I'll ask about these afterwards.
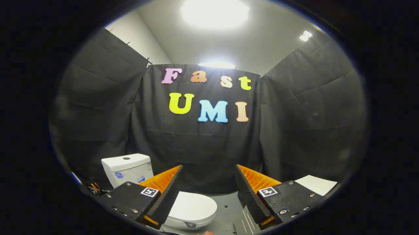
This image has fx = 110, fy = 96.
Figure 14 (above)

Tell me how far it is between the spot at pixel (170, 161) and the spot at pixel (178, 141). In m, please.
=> 0.316
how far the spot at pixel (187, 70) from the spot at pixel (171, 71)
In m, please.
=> 0.246
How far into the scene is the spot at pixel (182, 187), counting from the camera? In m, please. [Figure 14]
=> 1.052
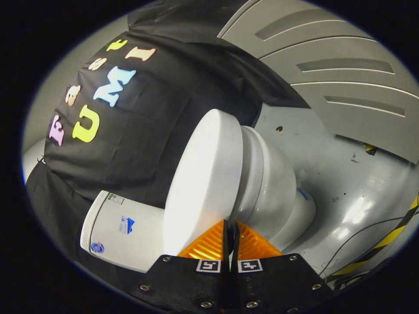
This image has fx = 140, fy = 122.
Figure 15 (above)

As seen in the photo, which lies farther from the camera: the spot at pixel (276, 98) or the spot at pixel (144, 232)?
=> spot at pixel (276, 98)
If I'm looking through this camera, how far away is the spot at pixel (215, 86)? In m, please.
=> 1.030
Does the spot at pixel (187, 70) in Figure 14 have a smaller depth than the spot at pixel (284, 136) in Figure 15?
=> No
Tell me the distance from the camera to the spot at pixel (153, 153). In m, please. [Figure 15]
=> 1.049
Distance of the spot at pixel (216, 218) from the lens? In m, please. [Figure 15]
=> 0.132
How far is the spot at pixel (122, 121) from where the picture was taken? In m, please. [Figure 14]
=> 0.944
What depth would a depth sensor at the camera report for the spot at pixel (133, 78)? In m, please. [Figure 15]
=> 0.838
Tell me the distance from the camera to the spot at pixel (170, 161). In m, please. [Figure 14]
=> 1.118
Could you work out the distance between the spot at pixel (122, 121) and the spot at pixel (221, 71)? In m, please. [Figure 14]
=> 1.595
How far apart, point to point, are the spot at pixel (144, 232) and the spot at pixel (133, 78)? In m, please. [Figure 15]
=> 1.200
